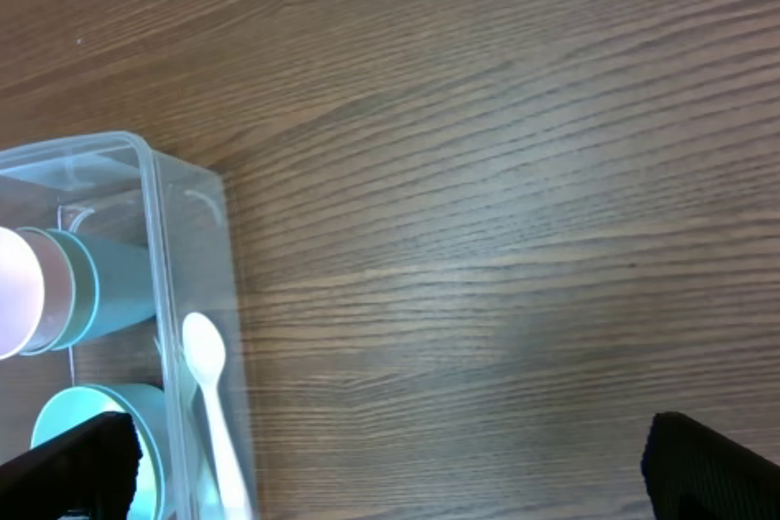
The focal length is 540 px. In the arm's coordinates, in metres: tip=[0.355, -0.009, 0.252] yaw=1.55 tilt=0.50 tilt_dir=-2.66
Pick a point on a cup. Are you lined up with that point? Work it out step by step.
Cup: at (5, 285)
Where the gripper would land: (488, 306)
Error right in the picture ≈ -0.256 m
Error up in the picture ≈ 0.014 m
Picture right, in the arm's axes = (cos(yaw), sin(yaw)) = (cos(1.55), sin(1.55)) = (0.021, 1.000)
Picture up, in the arm's axes = (-sin(yaw), cos(yaw)) = (-1.000, 0.021)
Move = error right · picture right + error up · picture up = -0.256 · (0.021, 1.000) + 0.014 · (-1.000, 0.021) = (-0.019, -0.256) m
Target = tip + move = (0.355, -0.009) + (-0.019, -0.256) = (0.336, -0.265) m
Length of the move = √((-0.019)² + (-0.256)²) = 0.257 m
Lined up (within 0.02 m)? 0.257 ≥ 0.02, so no
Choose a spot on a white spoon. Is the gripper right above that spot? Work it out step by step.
White spoon: at (203, 341)
Where the gripper would land: (488, 306)
Error right in the picture ≈ -0.197 m
Error up in the picture ≈ -0.030 m
Picture right, in the arm's axes = (cos(yaw), sin(yaw)) = (cos(1.55), sin(1.55)) = (0.021, 1.000)
Picture up, in the arm's axes = (-sin(yaw), cos(yaw)) = (-1.000, 0.021)
Move = error right · picture right + error up · picture up = -0.197 · (0.021, 1.000) + (-0.030) · (-1.000, 0.021) = (0.026, -0.198) m
Target = tip + move = (0.355, -0.009) + (0.026, -0.198) = (0.381, -0.207) m
Length of the move = √(0.026² + (-0.198)²) = 0.200 m
Lined up (within 0.02 m)? 0.200 ≥ 0.02, so no
